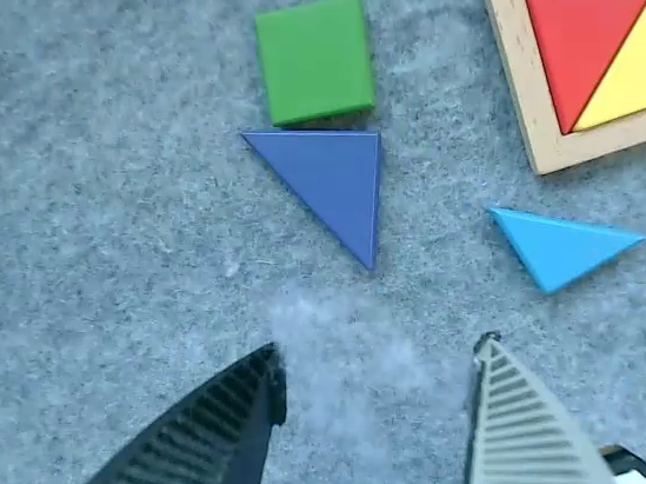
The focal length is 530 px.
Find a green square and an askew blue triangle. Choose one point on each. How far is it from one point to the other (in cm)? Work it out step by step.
Green square: at (312, 44), depth ≈ 16.4 cm
Askew blue triangle: at (558, 250), depth ≈ 16.5 cm
Offset in the image plane ≈ 9.9 cm
Depth offset = 16.5 - 16.4 = 0.1 cm
Straight-line distance = √(offset in the image plane² + depth offset²) = √(9.9² + 0.1²) = 9.9 cm
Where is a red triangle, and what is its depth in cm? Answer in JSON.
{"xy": [581, 21], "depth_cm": 15.1}
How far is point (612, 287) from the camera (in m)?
0.174
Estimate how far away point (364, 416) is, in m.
0.199
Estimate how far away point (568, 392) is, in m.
0.184
